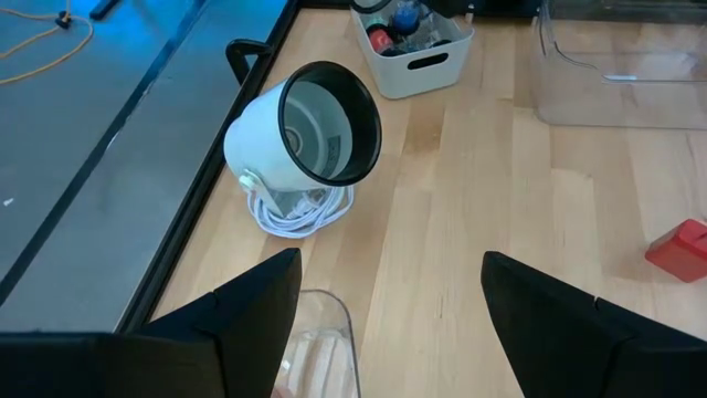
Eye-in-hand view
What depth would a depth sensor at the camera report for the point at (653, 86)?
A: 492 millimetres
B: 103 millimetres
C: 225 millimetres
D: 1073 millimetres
A
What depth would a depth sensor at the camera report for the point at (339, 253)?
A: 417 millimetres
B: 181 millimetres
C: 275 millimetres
A
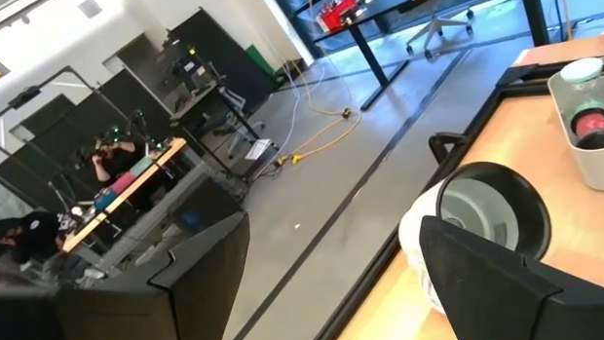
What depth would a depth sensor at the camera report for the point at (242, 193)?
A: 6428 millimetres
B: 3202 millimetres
B
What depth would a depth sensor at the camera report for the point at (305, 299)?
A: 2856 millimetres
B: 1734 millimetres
B
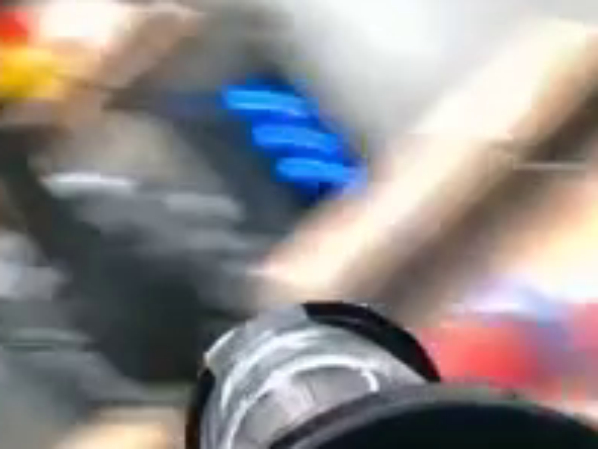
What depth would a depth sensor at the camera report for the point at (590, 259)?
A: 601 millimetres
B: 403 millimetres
A
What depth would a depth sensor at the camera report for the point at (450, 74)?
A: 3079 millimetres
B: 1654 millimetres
A
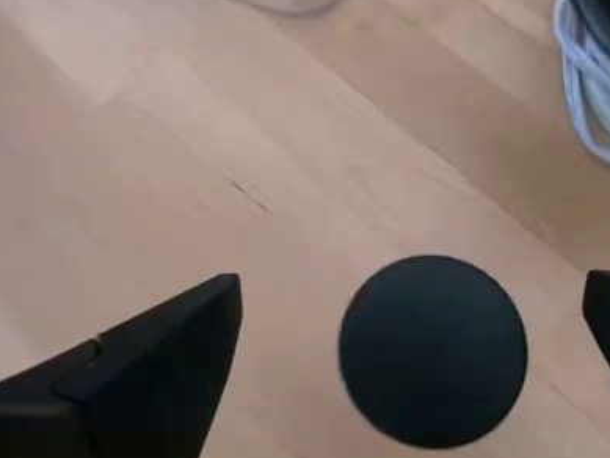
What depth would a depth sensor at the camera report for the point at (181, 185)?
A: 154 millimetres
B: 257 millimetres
B
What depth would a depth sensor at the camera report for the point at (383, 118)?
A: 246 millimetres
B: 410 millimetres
A
